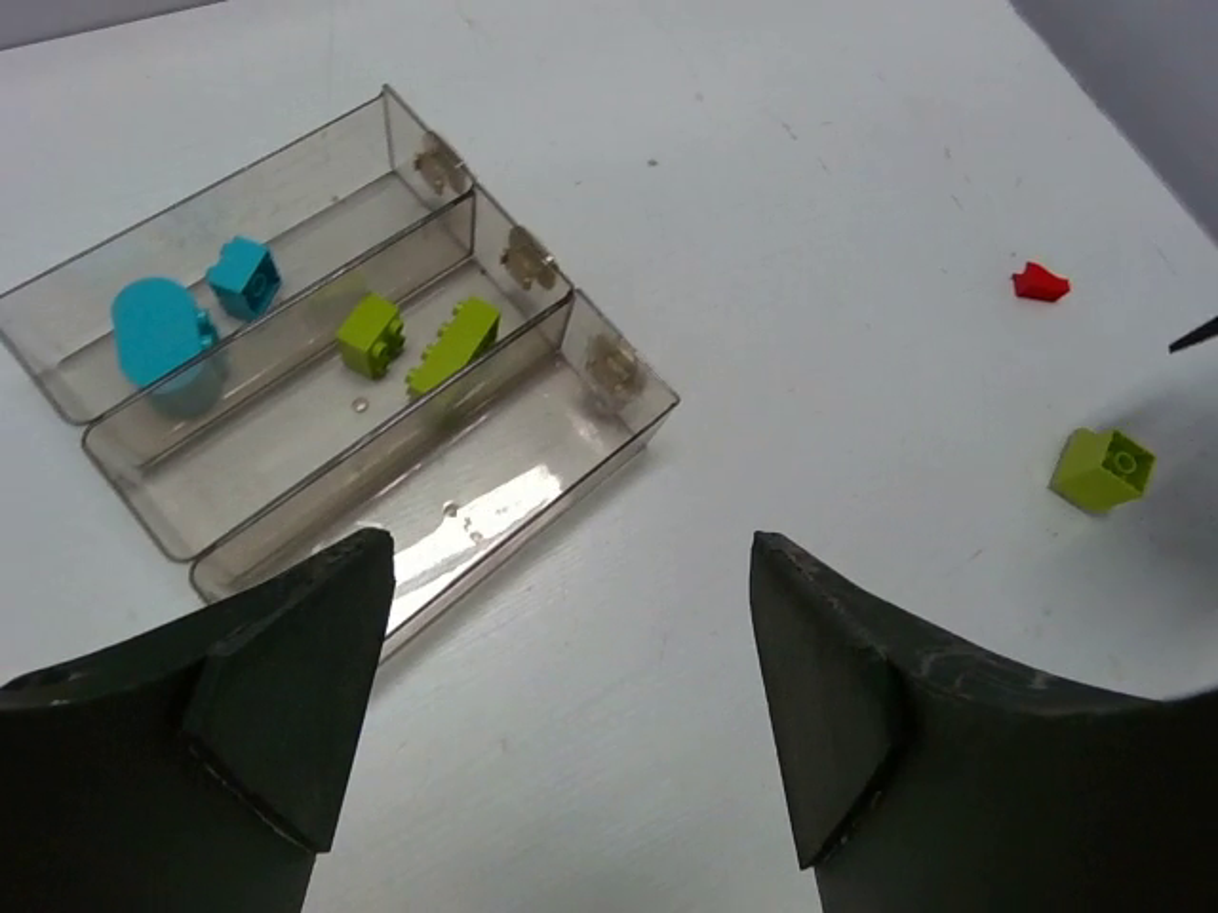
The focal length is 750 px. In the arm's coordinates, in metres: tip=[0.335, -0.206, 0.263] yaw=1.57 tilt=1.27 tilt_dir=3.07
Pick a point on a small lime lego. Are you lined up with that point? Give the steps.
Small lime lego: at (471, 331)
Where the gripper would land if it went straight down: (485, 675)
Error right in the picture ≈ -0.019 m
Error up in the picture ≈ 0.173 m
Picture right, in the arm's axes = (cos(yaw), sin(yaw)) = (cos(1.57), sin(1.57)) = (0.001, 1.000)
Picture up, in the arm's axes = (-sin(yaw), cos(yaw)) = (-1.000, 0.001)
Move = error right * picture right + error up * picture up = -0.019 * (0.001, 1.000) + 0.173 * (-1.000, 0.001) = (-0.173, -0.019) m
New position = tip + move = (0.335, -0.206) + (-0.173, -0.019) = (0.162, -0.225) m
Distance to move = sqrt((-0.173)^2 + (-0.019)^2) = 0.174 m
Lined up (within 0.02 m)? 0.174 >= 0.02, so no
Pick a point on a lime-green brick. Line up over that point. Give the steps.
Lime-green brick: at (1100, 474)
Where the gripper would land if it went straight down: (485, 675)
Error right in the picture ≈ 0.352 m
Error up in the picture ≈ 0.115 m
Picture right, in the arm's axes = (cos(yaw), sin(yaw)) = (cos(1.57), sin(1.57)) = (0.001, 1.000)
Picture up, in the arm's axes = (-sin(yaw), cos(yaw)) = (-1.000, 0.001)
Move = error right * picture right + error up * picture up = 0.352 * (0.001, 1.000) + 0.115 * (-1.000, 0.001) = (-0.115, 0.352) m
New position = tip + move = (0.335, -0.206) + (-0.115, 0.352) = (0.220, 0.146) m
Distance to move = sqrt((-0.115)^2 + 0.352^2) = 0.370 m
Lined up before moving (within 0.02 m)? 0.370 >= 0.02, so no
